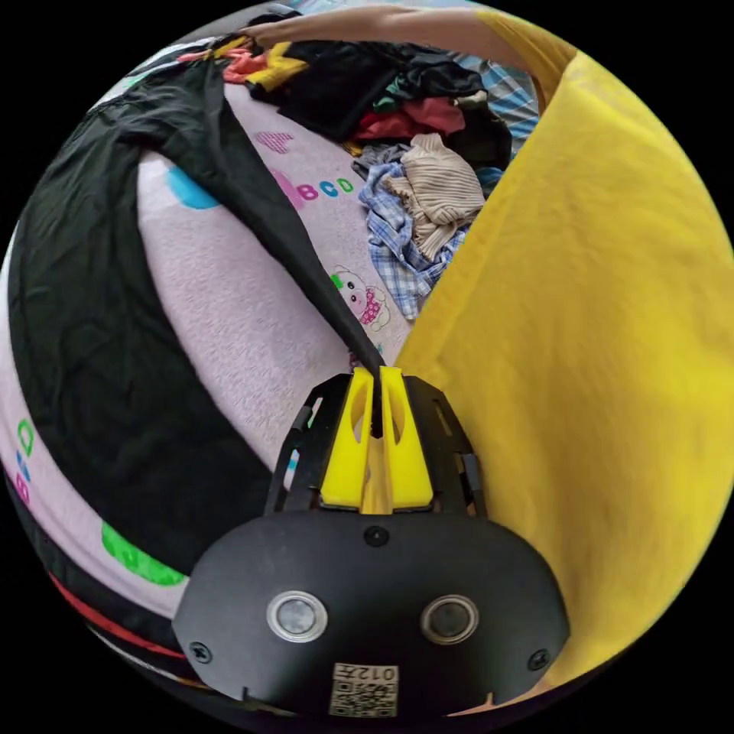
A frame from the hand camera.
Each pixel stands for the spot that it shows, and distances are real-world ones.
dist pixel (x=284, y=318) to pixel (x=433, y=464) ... 28.4 centimeters
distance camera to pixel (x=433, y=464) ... 7.2 centimeters
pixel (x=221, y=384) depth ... 22.5 centimeters
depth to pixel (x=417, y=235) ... 44.8 centimeters
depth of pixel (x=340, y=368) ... 34.6 centimeters
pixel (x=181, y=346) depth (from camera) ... 19.5 centimeters
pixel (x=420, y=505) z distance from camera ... 6.2 centimeters
